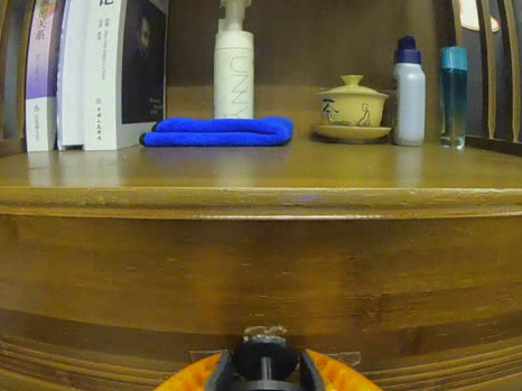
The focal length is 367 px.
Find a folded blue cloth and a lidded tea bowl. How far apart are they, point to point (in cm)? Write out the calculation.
Folded blue cloth: at (218, 131), depth ≈ 33.8 cm
Lidded tea bowl: at (353, 109), depth ≈ 36.0 cm
Gap across the image ≈ 13.9 cm
Depth gap = 36.0 - 33.8 = 2.2 cm
Distance = √(gap across the image² + depth gap²) = √(13.9² + 2.2²) = 14.1 cm
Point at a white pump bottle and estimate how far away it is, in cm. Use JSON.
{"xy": [233, 57], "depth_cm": 35.8}
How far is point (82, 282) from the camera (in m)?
0.142
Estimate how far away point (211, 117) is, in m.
0.474
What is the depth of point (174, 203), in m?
0.137
